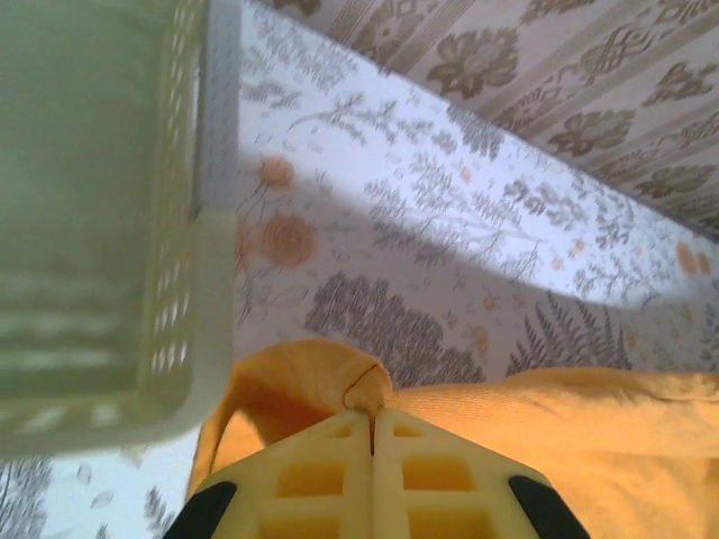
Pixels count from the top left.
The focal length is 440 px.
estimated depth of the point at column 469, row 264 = 29.8 cm.
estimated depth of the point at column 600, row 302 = 36.9 cm.
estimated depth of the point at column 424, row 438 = 7.7 cm.
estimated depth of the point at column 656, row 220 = 45.8 cm.
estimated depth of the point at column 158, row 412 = 11.3 cm.
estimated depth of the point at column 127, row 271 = 18.8 cm.
